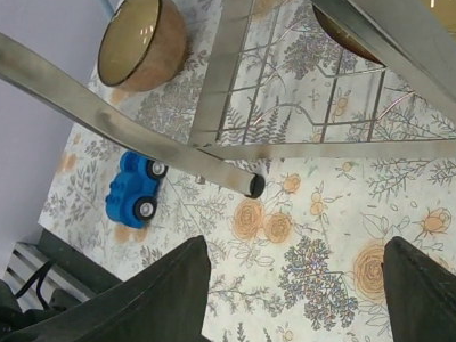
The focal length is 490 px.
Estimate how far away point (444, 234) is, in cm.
32.3
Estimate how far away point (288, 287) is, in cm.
39.7
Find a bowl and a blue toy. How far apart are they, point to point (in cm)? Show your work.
Bowl: pixel (137, 70), depth ≈ 54.1 cm
Blue toy: pixel (130, 201), depth ≈ 53.6 cm
Gap in the image plane ≈ 14.4 cm
Depth gap = 54.1 - 53.6 = 0.5 cm
Total distance = √(gap in the image plane² + depth gap²) = √(14.4² + 0.5²) = 14.4 cm
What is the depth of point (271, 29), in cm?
50.5
